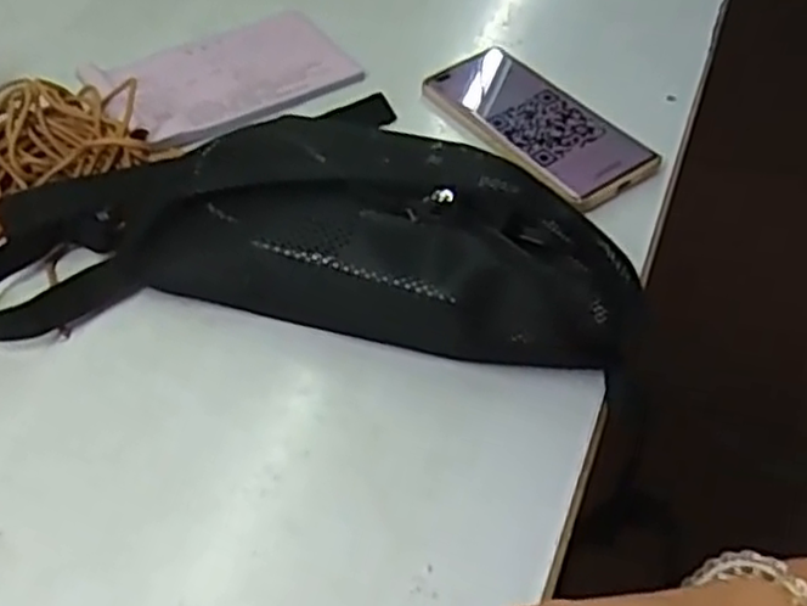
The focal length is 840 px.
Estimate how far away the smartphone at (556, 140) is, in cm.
59.3
